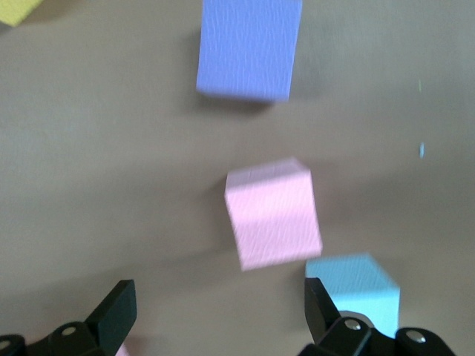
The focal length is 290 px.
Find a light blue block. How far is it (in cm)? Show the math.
Pixel: (248, 44)
Endpoints: (200, 44), (295, 51)
Size in the image = √((295 − 200)² + (51 − 44)²) = 95 px
Physical size ≈ 5.8 cm
Depth = focal length × physical size ÷ size in the image = 290 × 5.8 ÷ 95 = 17.7 cm
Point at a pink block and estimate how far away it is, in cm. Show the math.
Pixel: (269, 196)
Endpoints: (231, 221), (314, 206)
Size in the image = √((314 − 231)² + (221 − 206)²) = 84 px
Physical size ≈ 5.7 cm
Depth = focal length × physical size ÷ size in the image = 290 × 5.7 ÷ 84 = 19.7 cm
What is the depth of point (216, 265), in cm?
27.6
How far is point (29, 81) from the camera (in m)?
0.238
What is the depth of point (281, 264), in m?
0.275
